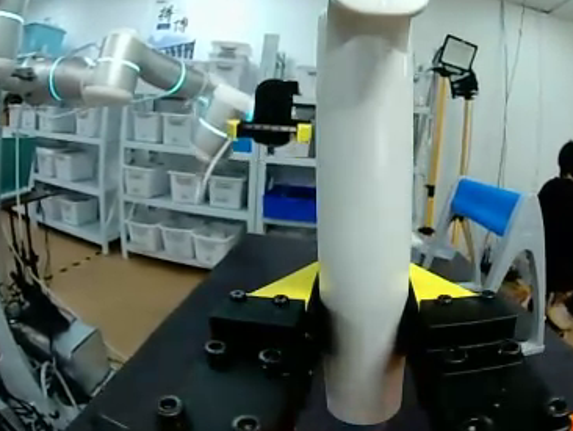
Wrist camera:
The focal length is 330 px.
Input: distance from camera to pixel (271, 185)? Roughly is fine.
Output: 107in
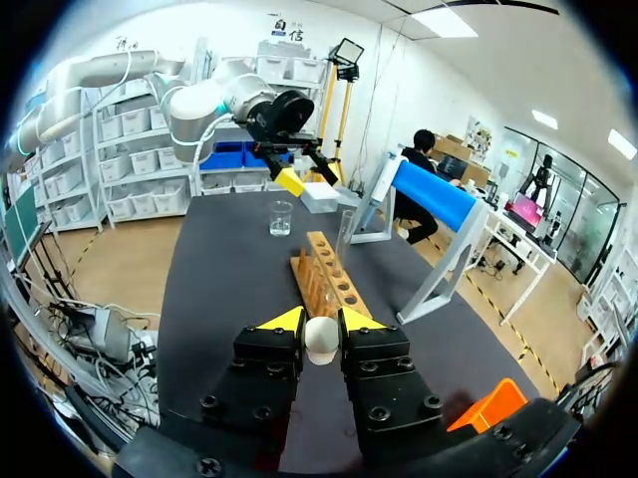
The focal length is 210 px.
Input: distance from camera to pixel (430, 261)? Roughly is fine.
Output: 75in
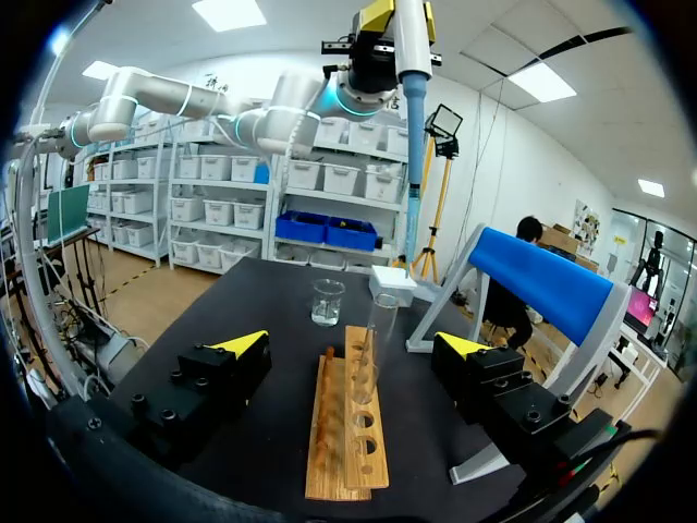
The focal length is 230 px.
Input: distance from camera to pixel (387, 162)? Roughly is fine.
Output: 79in
